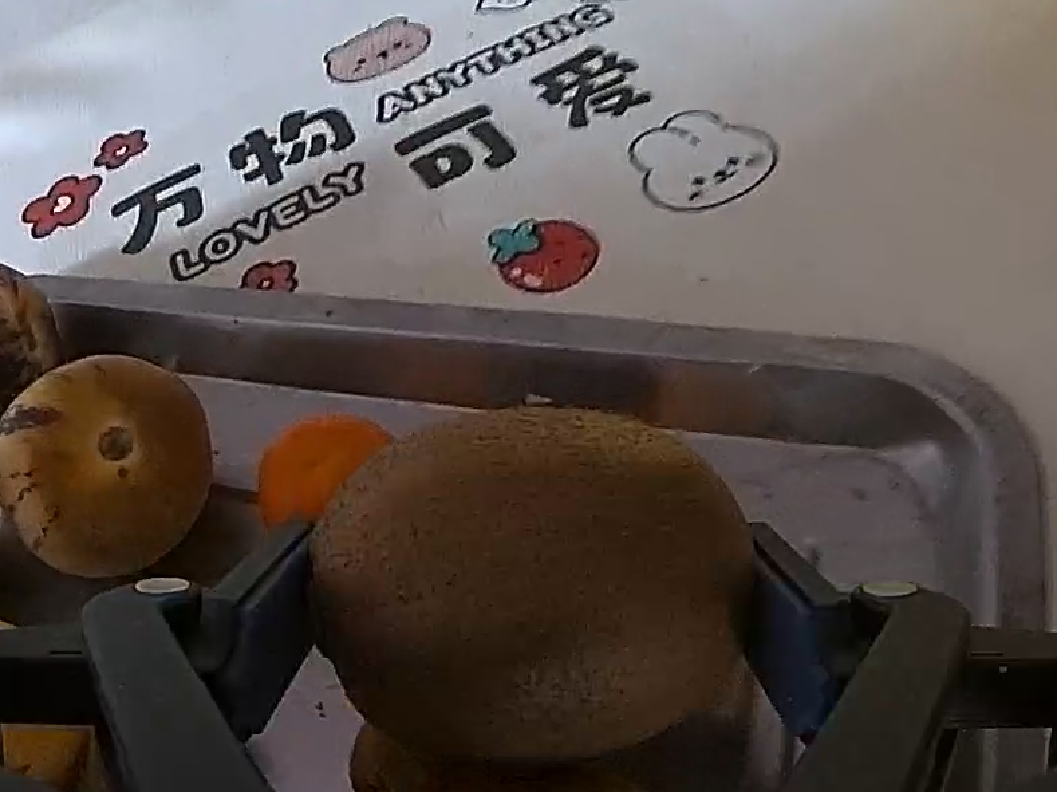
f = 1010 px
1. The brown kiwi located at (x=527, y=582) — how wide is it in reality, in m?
0.05
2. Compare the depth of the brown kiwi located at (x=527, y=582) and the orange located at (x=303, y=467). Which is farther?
orange
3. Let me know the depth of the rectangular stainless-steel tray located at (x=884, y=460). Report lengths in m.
0.20
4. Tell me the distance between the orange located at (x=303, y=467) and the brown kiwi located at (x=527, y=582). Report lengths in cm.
10
